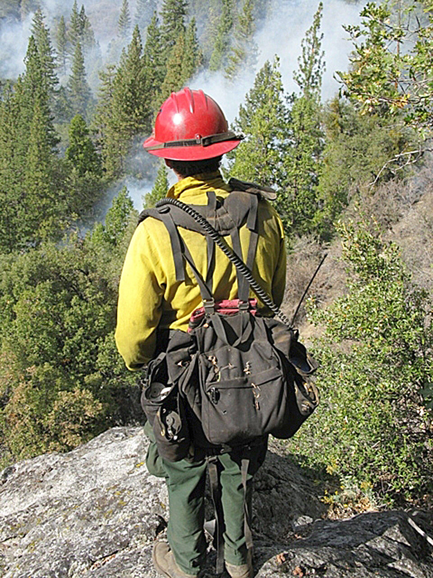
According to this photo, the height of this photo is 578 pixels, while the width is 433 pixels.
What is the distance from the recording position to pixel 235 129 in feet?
118

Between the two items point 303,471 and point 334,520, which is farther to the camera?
point 303,471

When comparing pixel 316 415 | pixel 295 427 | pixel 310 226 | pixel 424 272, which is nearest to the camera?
pixel 295 427

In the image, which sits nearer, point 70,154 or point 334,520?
point 334,520

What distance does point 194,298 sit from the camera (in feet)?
9.45

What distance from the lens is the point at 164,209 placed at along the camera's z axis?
2.80m

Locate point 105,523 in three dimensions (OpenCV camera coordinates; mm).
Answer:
(-825, 1743, 4211)

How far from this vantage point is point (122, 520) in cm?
419

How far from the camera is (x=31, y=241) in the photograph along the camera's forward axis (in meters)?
43.0

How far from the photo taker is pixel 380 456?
18.9ft

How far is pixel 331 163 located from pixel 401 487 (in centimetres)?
2537

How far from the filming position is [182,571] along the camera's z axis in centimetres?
326

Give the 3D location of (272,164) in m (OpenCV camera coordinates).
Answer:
(2.68, -5.98, 27.17)

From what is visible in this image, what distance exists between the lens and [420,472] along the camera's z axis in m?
5.87

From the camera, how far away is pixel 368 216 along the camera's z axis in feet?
69.9

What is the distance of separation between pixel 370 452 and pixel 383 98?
3.63m

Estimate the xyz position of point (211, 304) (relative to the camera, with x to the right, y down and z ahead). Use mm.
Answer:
(-23, 77, 2820)

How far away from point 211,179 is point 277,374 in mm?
1066

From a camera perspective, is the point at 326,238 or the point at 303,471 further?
the point at 326,238

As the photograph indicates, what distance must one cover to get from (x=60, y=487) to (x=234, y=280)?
124 inches

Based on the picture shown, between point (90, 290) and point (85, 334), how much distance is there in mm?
1838

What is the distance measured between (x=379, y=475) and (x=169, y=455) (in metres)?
3.91

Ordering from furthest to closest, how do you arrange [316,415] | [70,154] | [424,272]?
[70,154] → [424,272] → [316,415]
